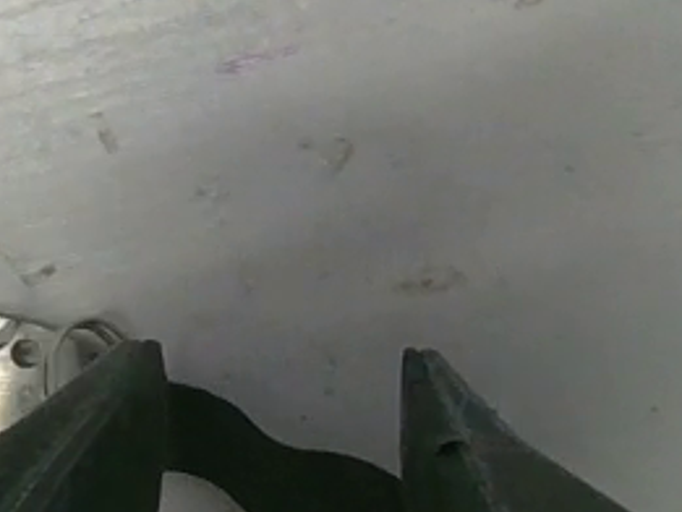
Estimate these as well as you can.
Please estimate how far the point at (563, 411) lies from the point at (265, 440). (Unit: centimeters) Format: JSON
Answer:
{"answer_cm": 4.5}
Which of the point at (563, 411) and the point at (100, 466) is the camera farther from? Format: JSON
Answer:
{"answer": "point at (563, 411)"}
In the actual world, the point at (539, 176) is how far from the point at (469, 338)? (Unit: centimeters) Format: JSON
Answer:
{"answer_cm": 2.6}
Compute the depth of the point at (539, 176) in camera coordinates. (Unit: centimeters) Format: JSON
Answer:
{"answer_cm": 16.7}
Work out how far the point at (322, 45) is from the camera's viewpoint. (Unit: centimeters) Format: JSON
Answer:
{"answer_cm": 16.1}
Depth of the point at (469, 338) from the viewer? (Unit: centimeters) Format: JSON
Answer:
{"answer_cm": 17.0}
Give me the depth of the point at (265, 440). (Unit: centimeters) Format: JSON
Answer:
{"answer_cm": 16.8}
Is the point at (385, 155) less than 40 cm out from the lens? Format: JSON
Answer:
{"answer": true}
